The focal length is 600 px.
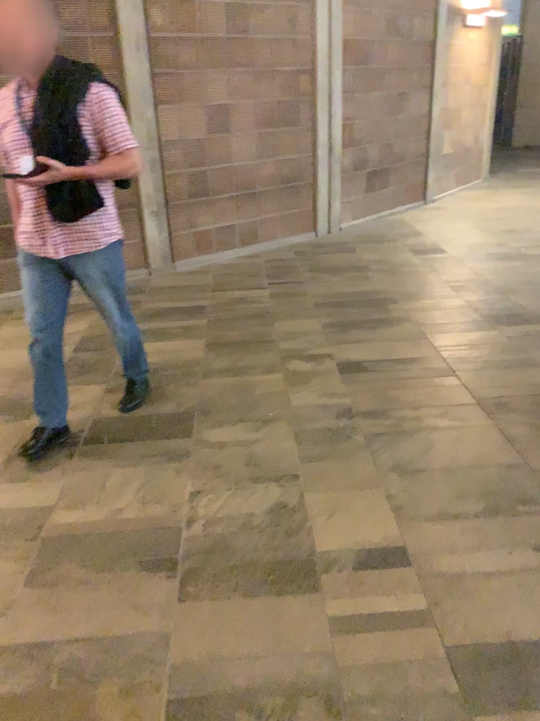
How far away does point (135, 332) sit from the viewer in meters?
2.86

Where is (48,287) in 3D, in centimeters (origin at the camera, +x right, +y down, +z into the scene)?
(-94, -28, 253)

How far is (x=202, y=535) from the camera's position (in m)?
2.10

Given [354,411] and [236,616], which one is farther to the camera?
[354,411]

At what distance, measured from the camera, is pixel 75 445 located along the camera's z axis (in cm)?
268

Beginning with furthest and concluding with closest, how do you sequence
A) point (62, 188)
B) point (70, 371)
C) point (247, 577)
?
point (70, 371)
point (62, 188)
point (247, 577)

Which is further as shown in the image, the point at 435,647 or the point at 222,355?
the point at 222,355

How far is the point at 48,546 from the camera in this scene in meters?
2.07

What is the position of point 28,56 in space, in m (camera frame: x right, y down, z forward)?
(-0.89, -1.09, 2.21)

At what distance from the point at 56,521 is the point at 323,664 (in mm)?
1122

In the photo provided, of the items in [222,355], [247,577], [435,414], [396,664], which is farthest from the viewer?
[222,355]

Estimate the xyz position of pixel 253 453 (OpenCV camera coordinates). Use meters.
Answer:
(-0.07, 0.43, 2.56)

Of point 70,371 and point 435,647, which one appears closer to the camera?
point 435,647

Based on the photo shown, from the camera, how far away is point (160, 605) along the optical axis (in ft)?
5.96

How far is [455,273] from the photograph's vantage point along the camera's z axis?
15.8 ft

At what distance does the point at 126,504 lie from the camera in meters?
2.28

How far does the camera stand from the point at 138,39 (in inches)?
176

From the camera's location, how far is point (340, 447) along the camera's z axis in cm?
257

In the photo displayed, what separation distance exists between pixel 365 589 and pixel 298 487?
56 cm

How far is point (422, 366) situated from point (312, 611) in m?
1.80

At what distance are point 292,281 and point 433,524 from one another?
2936 mm

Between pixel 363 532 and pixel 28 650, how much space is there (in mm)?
1103

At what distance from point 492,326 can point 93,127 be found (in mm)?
2606
